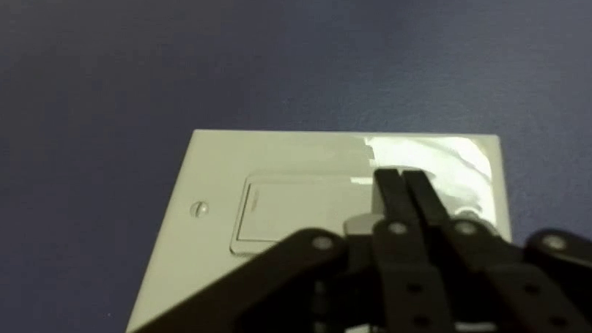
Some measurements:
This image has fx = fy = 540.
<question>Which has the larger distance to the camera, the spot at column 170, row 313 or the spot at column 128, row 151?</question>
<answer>The spot at column 128, row 151</answer>
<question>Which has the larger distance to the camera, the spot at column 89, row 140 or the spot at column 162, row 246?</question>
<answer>The spot at column 89, row 140</answer>
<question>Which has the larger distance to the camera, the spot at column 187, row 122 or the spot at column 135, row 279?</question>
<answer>The spot at column 187, row 122</answer>
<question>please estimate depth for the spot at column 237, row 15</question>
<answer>11.0 in</answer>
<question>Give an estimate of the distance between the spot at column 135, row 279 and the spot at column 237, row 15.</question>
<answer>5.9 in</answer>
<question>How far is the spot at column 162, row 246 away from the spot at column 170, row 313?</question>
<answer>4.0 in</answer>
